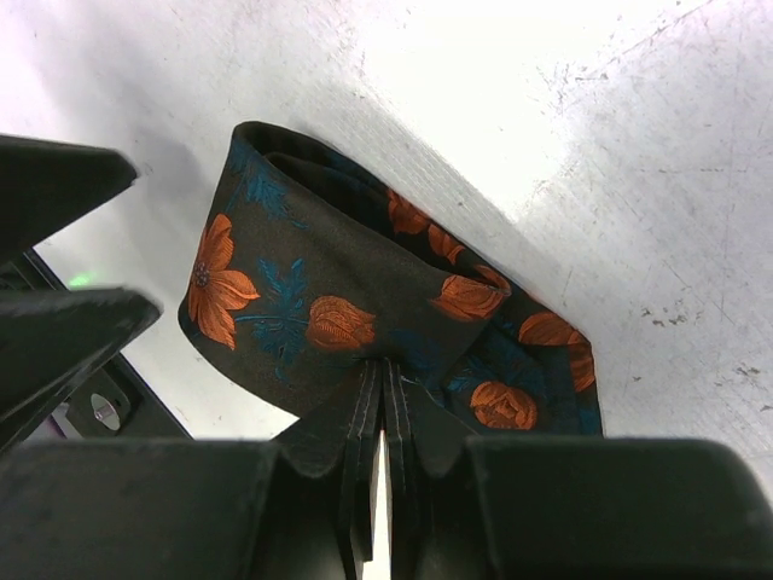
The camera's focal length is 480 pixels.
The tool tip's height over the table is 3.6 cm.
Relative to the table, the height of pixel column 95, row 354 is 8.8 cm.
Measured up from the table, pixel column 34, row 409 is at 10.2 cm.
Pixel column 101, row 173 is 4.0 cm above the table.
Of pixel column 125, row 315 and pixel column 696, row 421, pixel column 696, row 421 is lower.
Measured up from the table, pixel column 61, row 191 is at 5.1 cm.
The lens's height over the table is 14.6 cm.
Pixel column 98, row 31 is 0.0 cm above the table.
